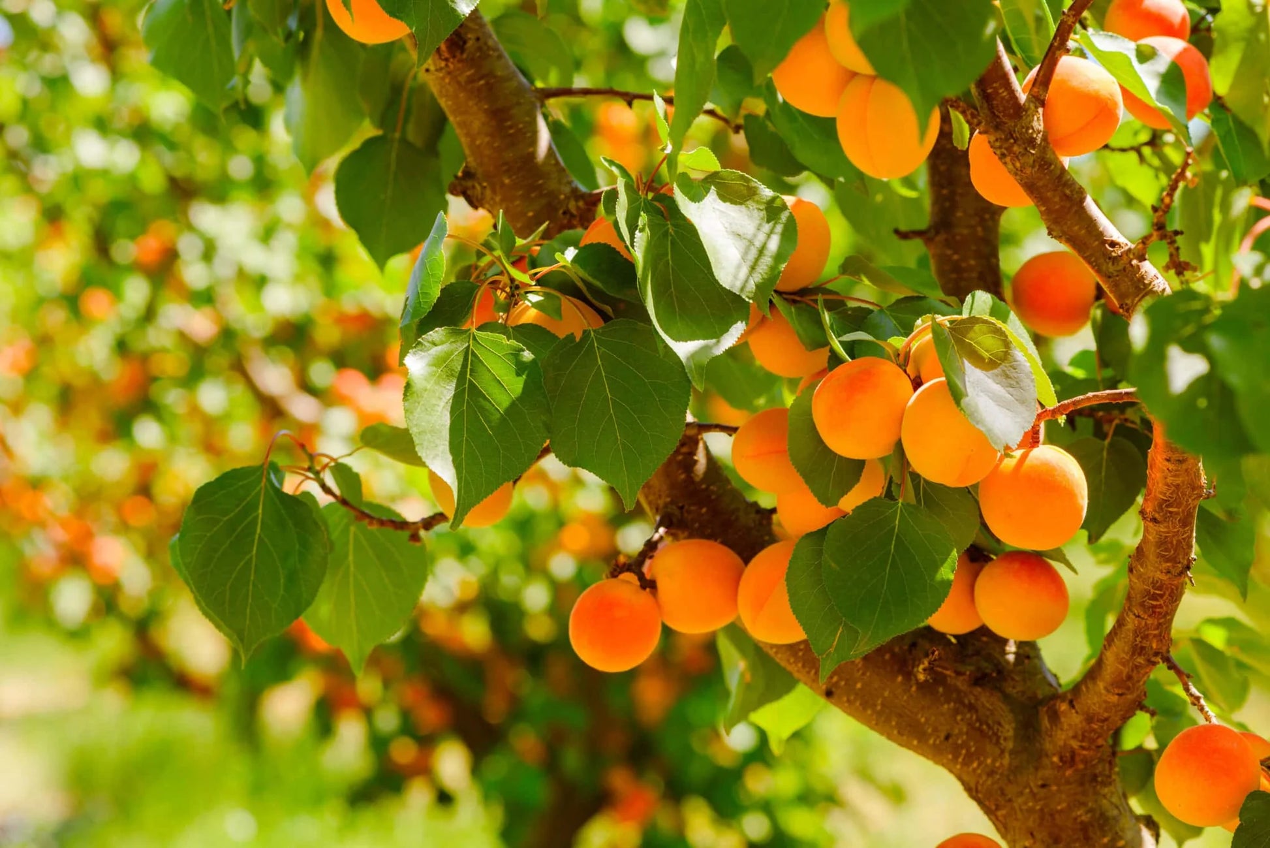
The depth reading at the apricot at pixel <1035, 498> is 66 cm.
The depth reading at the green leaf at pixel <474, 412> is 65 cm.
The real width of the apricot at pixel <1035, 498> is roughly 4 cm.
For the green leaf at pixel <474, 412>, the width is 6 cm.
